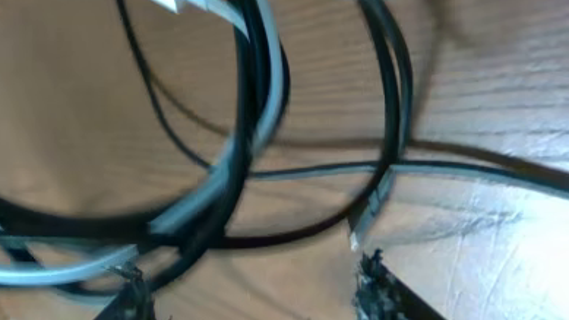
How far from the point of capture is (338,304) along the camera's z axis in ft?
0.80

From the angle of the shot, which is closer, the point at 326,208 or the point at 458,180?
the point at 458,180

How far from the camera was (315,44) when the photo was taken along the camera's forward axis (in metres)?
0.20

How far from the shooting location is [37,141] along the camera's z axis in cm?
46.0

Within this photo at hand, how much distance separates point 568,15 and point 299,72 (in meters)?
0.10

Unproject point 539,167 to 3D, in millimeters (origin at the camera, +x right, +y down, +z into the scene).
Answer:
(82, 2, 161)

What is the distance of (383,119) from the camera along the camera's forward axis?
0.633ft

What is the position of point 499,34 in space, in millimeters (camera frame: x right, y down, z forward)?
(68, -40, 156)

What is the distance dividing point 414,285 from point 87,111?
11.03 inches

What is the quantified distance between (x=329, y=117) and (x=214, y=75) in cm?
7.6

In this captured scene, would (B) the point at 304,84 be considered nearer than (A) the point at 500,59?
No

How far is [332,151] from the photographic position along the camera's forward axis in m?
0.21

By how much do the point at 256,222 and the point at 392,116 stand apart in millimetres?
109

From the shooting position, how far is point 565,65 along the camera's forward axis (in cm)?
14.7

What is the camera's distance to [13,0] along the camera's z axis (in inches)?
15.69

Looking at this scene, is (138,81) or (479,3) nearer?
(479,3)

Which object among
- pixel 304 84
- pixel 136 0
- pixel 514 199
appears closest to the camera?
pixel 514 199

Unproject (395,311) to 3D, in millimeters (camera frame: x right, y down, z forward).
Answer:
(17, 24, 77)

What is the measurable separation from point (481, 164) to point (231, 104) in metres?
0.13

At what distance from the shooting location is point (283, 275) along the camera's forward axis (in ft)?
0.87

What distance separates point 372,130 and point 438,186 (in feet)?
0.11

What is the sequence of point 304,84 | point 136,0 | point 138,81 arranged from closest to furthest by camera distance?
point 304,84
point 136,0
point 138,81

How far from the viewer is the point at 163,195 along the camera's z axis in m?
0.33
